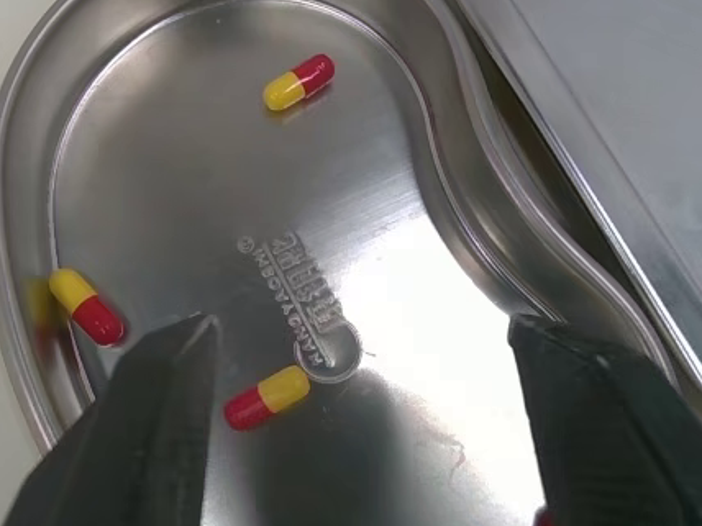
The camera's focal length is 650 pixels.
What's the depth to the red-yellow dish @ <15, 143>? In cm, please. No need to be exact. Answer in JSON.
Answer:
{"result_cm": 15}
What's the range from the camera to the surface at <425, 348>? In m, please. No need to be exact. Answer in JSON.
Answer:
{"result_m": 0.15}
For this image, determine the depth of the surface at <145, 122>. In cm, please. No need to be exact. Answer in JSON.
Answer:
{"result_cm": 17}
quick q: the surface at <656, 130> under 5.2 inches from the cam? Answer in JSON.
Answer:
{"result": false}
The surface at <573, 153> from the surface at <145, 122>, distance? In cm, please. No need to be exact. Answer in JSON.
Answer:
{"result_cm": 11}
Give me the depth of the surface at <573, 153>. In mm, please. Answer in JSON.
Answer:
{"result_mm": 144}
